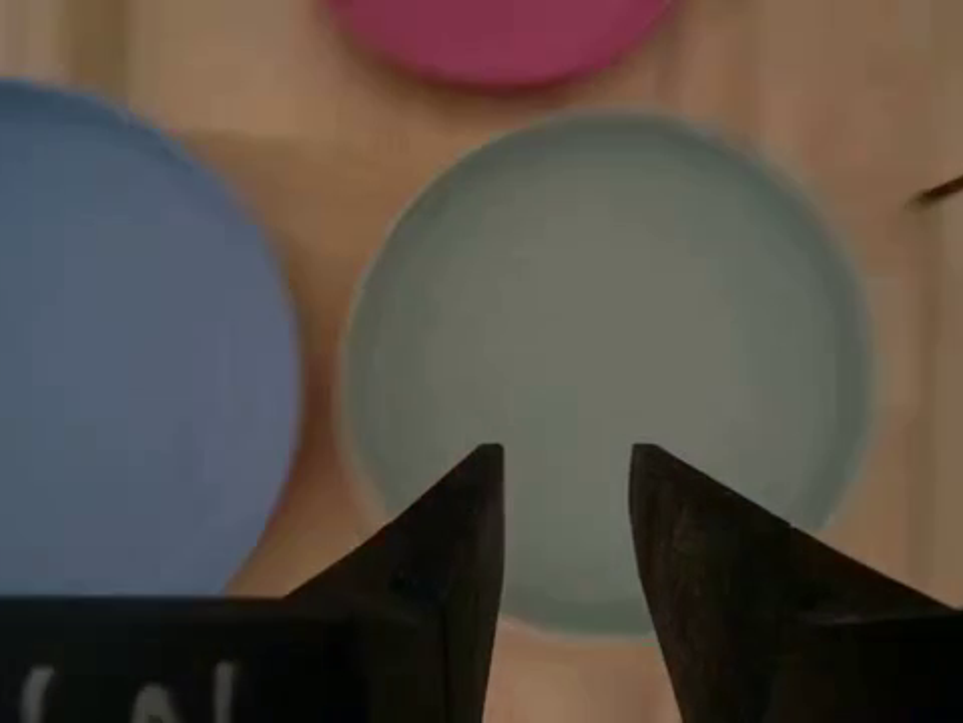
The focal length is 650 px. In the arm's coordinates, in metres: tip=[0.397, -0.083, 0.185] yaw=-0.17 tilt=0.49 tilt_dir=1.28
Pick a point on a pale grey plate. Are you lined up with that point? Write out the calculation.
Pale grey plate: at (608, 304)
Going straight down, the gripper lands at: (525, 470)
Error right in the picture ≈ 0.031 m
Error up in the picture ≈ 0.060 m
Picture right, in the arm's axes = (cos(yaw), sin(yaw)) = (cos(-0.17), sin(-0.17)) = (0.986, -0.169)
Picture up, in the arm's axes = (-sin(yaw), cos(yaw)) = (0.169, 0.986)
Move = error right × picture right + error up × picture up = 0.031 × (0.986, -0.169) + 0.060 × (0.169, 0.986) = (0.041, 0.054) m
Target = tip + move = (0.397, -0.083) + (0.041, 0.054) = (0.438, -0.029) m
Distance to move = √(0.041² + 0.054²) = 0.068 m
Lined up (within 0.02 m)? 0.068 ≥ 0.02, so no
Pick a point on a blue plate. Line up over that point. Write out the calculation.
Blue plate: at (87, 388)
Going straight down, the gripper lands at: (525, 470)
Error right in the picture ≈ -0.152 m
Error up in the picture ≈ 0.028 m
Picture right, in the arm's axes = (cos(yaw), sin(yaw)) = (cos(-0.17), sin(-0.17)) = (0.986, -0.169)
Picture up, in the arm's axes = (-sin(yaw), cos(yaw)) = (0.169, 0.986)
Move = error right × picture right + error up × picture up = -0.152 × (0.986, -0.169) + 0.028 × (0.169, 0.986) = (-0.145, 0.053) m
Target = tip + move = (0.397, -0.083) + (-0.145, 0.053) = (0.252, -0.030) m
Distance to move = √((-0.145)² + 0.053²) = 0.154 m
Lined up to begin with (within 0.02 m)? 0.154 ≥ 0.02, so no
